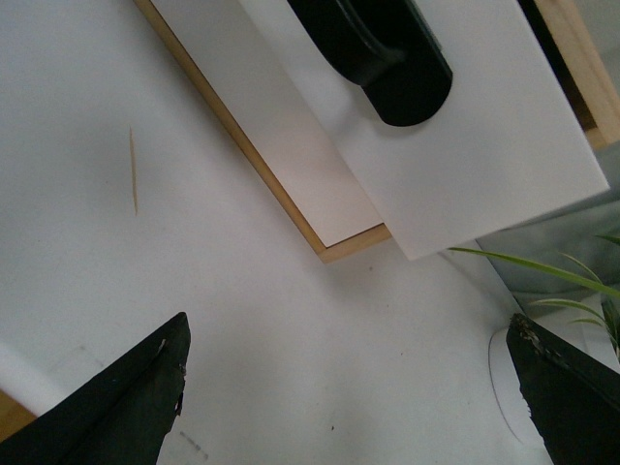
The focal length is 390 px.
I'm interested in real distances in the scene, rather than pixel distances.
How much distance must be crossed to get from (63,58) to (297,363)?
0.234 m

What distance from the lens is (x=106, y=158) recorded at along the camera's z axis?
21.6cm

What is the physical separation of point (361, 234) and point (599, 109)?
6.13 inches

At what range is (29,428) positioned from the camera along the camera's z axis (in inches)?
2.44

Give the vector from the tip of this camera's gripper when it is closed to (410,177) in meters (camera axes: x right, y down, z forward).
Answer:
(0.032, -0.046, 0.052)

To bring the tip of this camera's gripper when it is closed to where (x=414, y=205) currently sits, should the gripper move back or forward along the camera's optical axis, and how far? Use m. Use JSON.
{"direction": "forward", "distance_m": 0.057}

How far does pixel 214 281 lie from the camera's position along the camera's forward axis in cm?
23.7

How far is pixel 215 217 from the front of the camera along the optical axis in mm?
255

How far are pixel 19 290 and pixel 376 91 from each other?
17.1 cm

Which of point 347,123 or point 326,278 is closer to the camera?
point 347,123

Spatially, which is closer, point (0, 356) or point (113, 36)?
point (0, 356)

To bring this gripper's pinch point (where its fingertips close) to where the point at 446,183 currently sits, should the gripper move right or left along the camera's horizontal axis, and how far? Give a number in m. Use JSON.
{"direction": "right", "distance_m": 0.043}

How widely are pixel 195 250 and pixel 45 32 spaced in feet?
0.492

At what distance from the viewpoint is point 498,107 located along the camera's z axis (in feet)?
0.408

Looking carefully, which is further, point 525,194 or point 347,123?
point 347,123

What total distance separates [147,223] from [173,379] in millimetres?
150

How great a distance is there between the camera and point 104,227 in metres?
0.202

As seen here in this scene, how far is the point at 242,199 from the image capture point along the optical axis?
277 mm

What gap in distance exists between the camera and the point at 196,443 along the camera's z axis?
195 millimetres

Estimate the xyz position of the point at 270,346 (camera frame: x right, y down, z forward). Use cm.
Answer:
(-2.6, 7.1, 24.9)

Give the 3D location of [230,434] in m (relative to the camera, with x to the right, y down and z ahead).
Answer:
(-0.044, 0.108, 0.209)

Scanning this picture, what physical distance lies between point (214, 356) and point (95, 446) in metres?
0.162

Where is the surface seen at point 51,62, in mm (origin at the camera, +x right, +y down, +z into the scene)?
(-145, -98, 215)

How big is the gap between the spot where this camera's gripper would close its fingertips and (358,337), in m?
0.224

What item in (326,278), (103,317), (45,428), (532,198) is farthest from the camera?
(326,278)

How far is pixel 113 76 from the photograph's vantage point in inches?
9.40

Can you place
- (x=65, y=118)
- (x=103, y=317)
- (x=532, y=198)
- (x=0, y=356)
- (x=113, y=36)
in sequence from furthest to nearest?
(x=113, y=36) > (x=65, y=118) > (x=103, y=317) > (x=0, y=356) > (x=532, y=198)
